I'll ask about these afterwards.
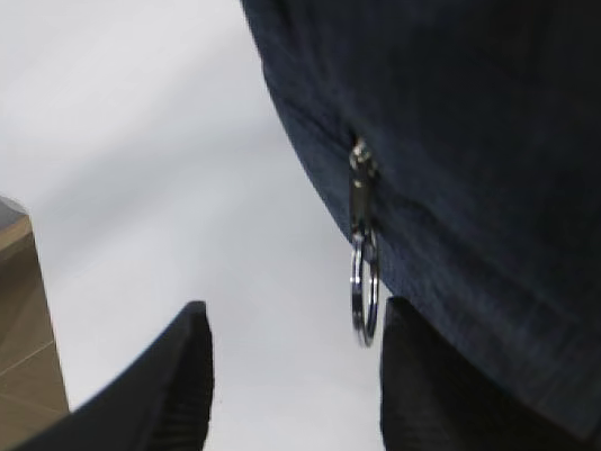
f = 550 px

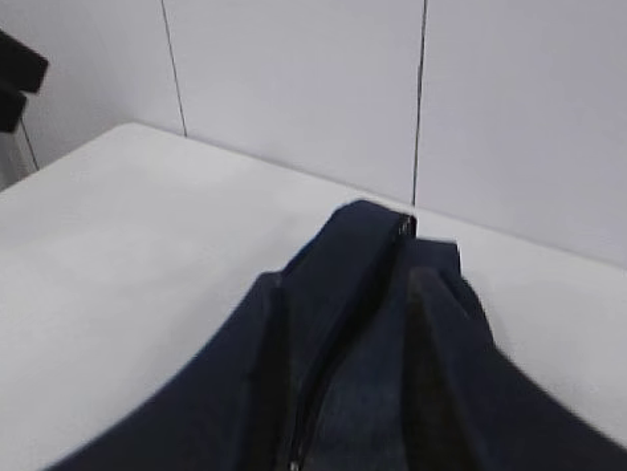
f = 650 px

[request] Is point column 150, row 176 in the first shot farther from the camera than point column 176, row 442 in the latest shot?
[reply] Yes
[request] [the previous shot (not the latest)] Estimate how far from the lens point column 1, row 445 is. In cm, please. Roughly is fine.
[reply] 112cm
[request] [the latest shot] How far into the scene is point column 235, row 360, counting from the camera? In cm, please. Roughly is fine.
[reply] 9cm
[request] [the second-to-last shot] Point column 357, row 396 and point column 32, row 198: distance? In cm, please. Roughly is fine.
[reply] 23cm
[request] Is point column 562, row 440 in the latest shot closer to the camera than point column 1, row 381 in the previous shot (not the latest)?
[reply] Yes
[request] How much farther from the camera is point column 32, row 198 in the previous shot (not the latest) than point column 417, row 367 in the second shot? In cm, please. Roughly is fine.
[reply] 22cm
